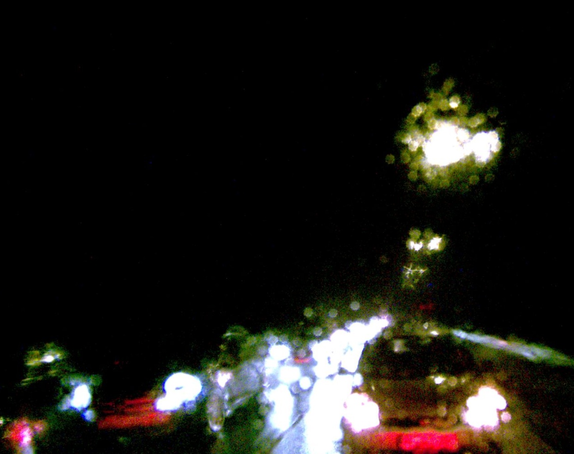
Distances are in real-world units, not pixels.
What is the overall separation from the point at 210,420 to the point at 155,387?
0.95 metres

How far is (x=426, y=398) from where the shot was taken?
13.2 ft

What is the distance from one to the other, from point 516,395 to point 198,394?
6099 mm

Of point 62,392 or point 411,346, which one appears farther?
point 62,392

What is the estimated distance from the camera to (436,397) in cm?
405

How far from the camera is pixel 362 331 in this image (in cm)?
3059

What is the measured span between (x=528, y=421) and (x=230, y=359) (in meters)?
5.29

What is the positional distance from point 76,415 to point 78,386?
2.28 feet

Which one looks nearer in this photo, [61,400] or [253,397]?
[61,400]

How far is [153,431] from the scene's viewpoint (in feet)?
18.6

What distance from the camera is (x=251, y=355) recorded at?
8809 millimetres

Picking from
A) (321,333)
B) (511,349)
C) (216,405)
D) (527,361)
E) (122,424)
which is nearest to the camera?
(122,424)

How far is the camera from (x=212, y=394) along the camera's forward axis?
20.7ft

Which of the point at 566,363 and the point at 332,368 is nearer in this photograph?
the point at 566,363

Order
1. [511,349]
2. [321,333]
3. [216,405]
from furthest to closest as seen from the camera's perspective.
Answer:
[321,333]
[511,349]
[216,405]

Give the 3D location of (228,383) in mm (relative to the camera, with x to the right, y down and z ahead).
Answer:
(-963, 2442, 7007)

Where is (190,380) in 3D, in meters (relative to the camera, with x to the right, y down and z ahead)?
(-1.32, 2.07, 6.13)

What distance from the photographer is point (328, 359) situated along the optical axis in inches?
527

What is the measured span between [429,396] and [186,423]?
3341 millimetres

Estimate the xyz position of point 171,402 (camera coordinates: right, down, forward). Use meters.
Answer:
(-1.53, 2.29, 5.93)

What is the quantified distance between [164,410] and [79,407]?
97 cm

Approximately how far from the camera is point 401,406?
3.91 m

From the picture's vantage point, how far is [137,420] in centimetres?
574
